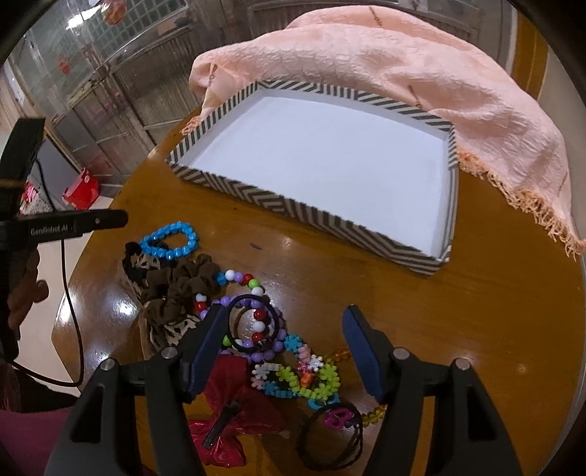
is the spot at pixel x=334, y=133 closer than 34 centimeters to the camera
Yes
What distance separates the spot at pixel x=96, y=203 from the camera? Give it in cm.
174.4 centimeters
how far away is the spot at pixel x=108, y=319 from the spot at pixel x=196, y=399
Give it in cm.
15.2 centimeters
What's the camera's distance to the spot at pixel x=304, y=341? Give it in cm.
16.5 centimeters
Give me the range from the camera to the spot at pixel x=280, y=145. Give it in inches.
10.6 inches
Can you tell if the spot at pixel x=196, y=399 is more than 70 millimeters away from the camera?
Yes
